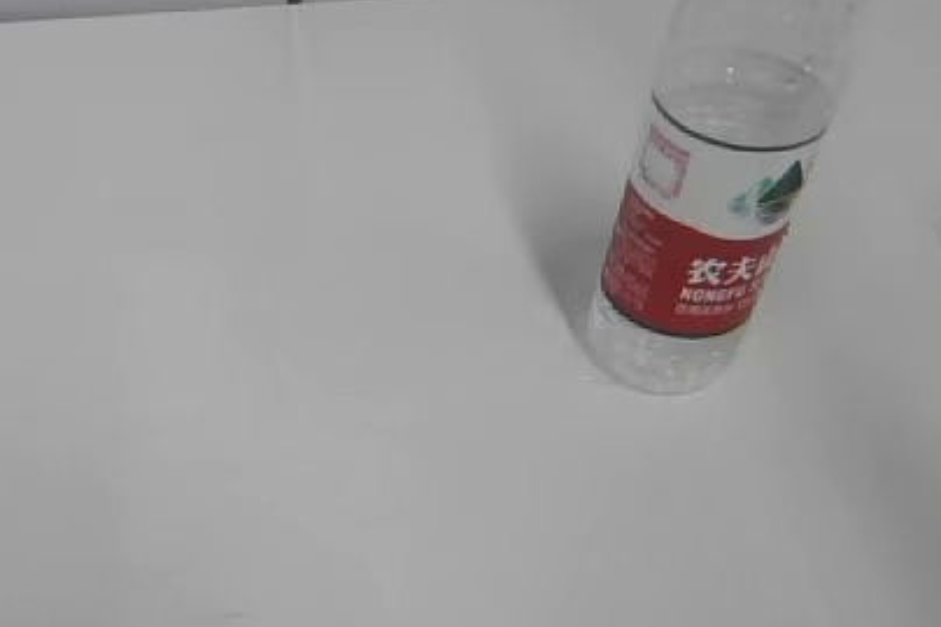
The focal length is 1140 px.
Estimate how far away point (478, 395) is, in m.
0.47
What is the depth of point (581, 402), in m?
0.47
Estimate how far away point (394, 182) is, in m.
0.56
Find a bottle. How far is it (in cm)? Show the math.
Pixel: (758, 59)
Endpoints: (643, 137), (803, 188)
Size in the image = √((803 − 643)² + (188 − 137)²) = 168 px
Real size ≈ 5.7 cm
Depth = focal length × real size / size in the image = 1140 × 5.7 / 168 = 38.7 cm
